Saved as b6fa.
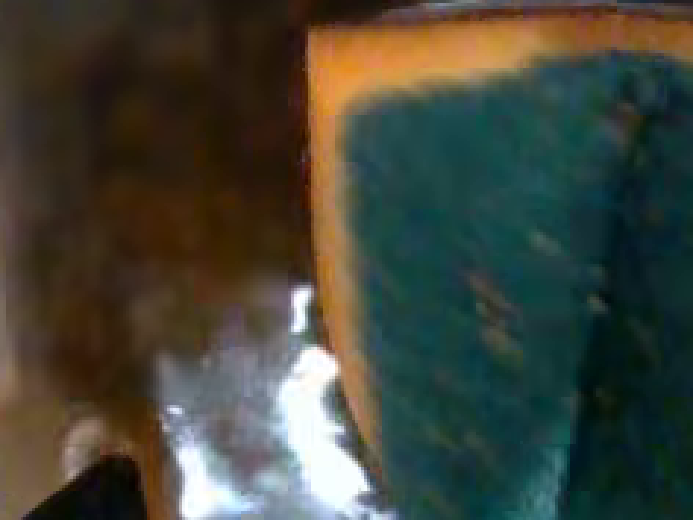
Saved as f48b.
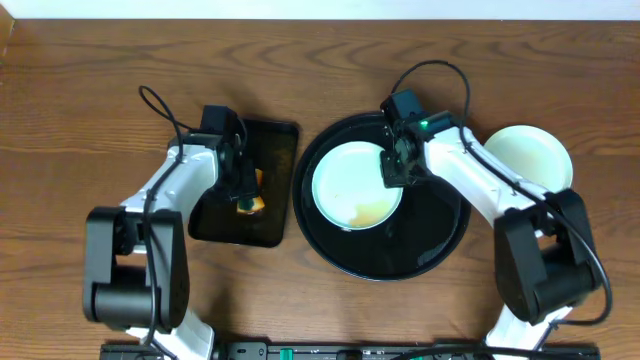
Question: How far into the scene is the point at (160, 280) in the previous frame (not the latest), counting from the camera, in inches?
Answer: 3.8

